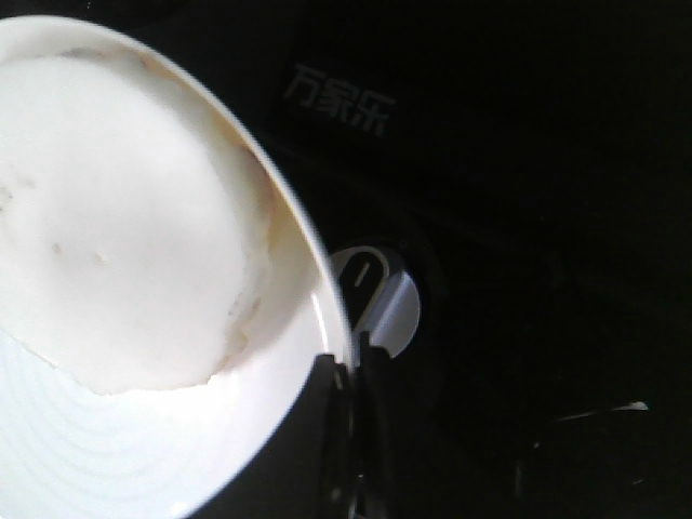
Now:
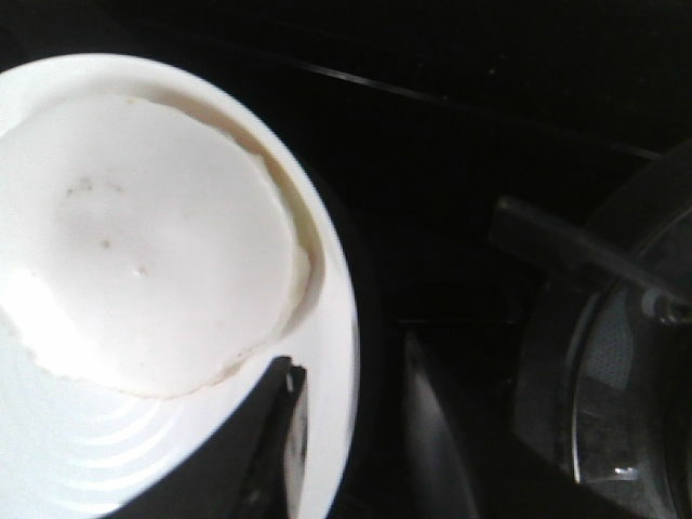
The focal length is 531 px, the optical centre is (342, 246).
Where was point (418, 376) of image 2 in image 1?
on the gripper
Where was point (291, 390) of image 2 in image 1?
on the gripper
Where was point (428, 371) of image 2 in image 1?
on the gripper
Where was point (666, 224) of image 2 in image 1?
out of view
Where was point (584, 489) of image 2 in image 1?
on the gripper
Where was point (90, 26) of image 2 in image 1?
out of view
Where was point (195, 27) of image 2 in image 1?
out of view
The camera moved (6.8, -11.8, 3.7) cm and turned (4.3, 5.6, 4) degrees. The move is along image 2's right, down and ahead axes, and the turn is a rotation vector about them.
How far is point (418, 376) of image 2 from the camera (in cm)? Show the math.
Match in image 1: it moves with the camera, so can't triangulate
Depth ≈ 9.9 cm
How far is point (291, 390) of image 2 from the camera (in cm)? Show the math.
Match in image 1: it moves with the camera, so can't triangulate
Depth ≈ 9.6 cm
